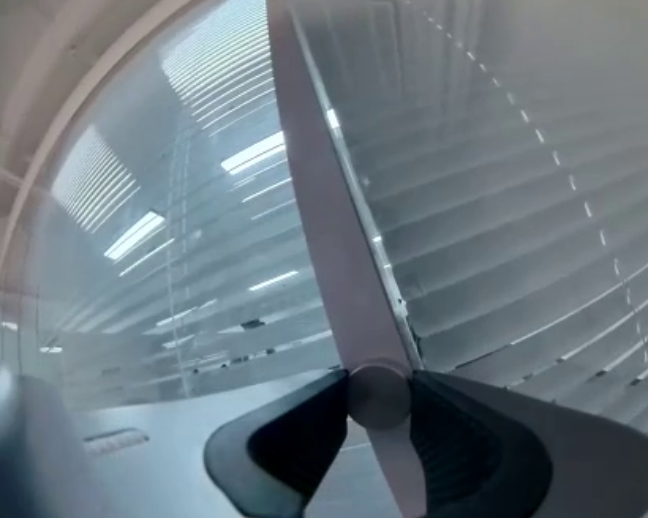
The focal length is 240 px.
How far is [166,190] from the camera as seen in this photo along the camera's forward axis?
0.854 feet

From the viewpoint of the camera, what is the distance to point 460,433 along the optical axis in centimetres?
5.9

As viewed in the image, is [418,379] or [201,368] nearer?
[418,379]

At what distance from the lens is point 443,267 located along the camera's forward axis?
133 mm

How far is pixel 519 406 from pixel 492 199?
13.0 centimetres

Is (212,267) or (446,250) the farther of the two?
(212,267)

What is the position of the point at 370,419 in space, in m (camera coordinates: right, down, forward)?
(0.019, 0.076, 0.099)

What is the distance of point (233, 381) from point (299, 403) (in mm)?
134

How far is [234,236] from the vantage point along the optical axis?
20.8 cm

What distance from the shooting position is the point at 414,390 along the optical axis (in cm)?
9.1

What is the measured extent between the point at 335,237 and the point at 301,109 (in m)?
0.091

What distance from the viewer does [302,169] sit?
0.149 m

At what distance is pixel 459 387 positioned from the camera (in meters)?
0.073

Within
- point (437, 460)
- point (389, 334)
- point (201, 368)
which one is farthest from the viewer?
point (201, 368)

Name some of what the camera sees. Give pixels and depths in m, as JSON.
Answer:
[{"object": "pale wand", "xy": [380, 398], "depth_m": 0.098}]

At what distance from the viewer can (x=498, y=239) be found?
0.124m

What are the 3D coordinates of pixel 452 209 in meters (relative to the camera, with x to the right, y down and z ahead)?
(0.083, -0.033, 0.138)
